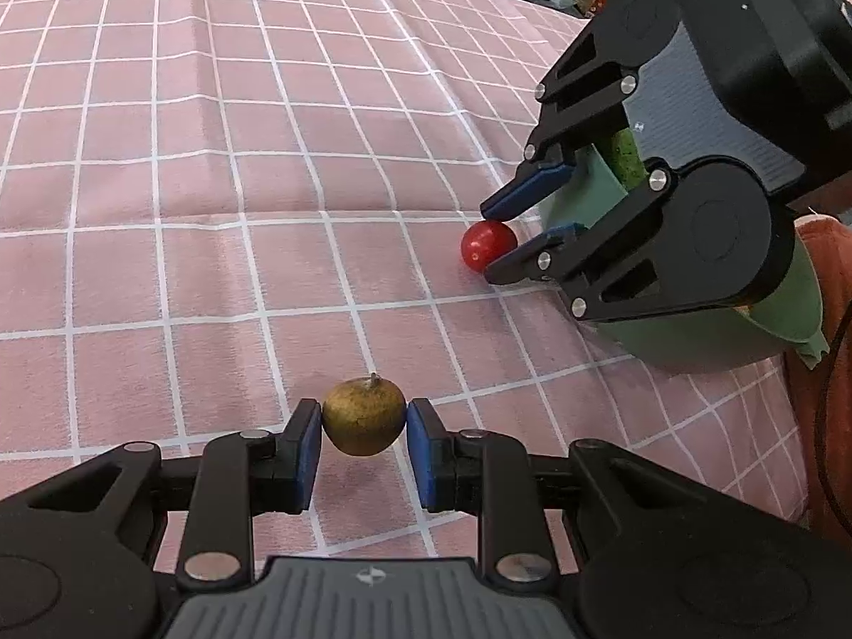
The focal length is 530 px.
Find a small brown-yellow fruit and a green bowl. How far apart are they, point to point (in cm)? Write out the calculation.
Small brown-yellow fruit: pixel (365, 416), depth ≈ 15.8 cm
Green bowl: pixel (787, 301), depth ≈ 25.1 cm
Gap across the image ≈ 26.0 cm
Depth gap = 25.1 − 15.8 = 9.3 cm
Total distance = √(gap across the image² + depth gap²) = √(26.0² + 9.3²) = 27.6 cm
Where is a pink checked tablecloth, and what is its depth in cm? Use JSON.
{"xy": [82, 166], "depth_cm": 22.4}
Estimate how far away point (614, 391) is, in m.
0.24
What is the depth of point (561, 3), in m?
1.85
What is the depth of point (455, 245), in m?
0.27
